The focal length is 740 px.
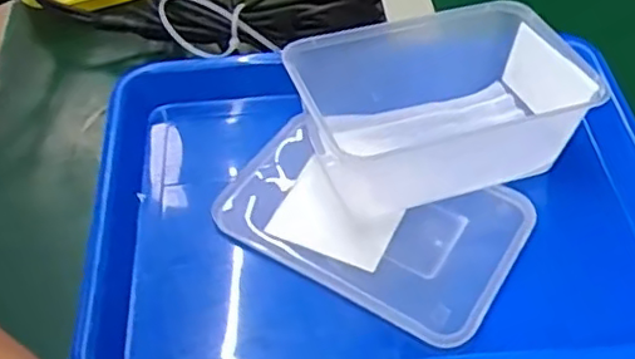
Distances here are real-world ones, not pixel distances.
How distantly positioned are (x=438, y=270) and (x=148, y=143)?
0.688 ft

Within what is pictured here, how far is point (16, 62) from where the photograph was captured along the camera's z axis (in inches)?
21.49

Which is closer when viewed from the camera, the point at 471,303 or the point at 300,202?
the point at 471,303

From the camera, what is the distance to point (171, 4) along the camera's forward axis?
1.674 ft

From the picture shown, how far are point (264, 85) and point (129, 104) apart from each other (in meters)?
0.09

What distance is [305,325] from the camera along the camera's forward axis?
1.306 ft

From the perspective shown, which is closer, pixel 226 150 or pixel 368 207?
pixel 368 207

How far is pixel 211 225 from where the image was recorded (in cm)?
44.2

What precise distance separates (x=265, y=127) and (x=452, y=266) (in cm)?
16.3

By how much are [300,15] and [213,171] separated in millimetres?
120

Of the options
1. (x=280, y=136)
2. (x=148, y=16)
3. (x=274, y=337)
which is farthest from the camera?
(x=148, y=16)

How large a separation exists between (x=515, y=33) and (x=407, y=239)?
164 millimetres

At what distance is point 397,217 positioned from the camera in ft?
1.42

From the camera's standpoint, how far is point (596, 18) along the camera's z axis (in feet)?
5.57

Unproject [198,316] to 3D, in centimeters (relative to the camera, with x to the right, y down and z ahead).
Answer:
(-6.5, 7.5, 40.2)

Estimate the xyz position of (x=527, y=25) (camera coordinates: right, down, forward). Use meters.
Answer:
(0.136, -0.100, 0.477)

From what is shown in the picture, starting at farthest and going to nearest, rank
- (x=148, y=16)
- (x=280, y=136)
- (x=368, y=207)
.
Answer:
(x=148, y=16), (x=280, y=136), (x=368, y=207)

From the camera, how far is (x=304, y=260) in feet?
1.36

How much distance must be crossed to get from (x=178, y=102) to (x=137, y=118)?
1.19 inches

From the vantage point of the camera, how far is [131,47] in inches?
21.53

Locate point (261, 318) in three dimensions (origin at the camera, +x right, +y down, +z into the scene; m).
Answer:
(-0.030, 0.075, 0.400)

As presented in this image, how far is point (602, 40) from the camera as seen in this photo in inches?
67.95
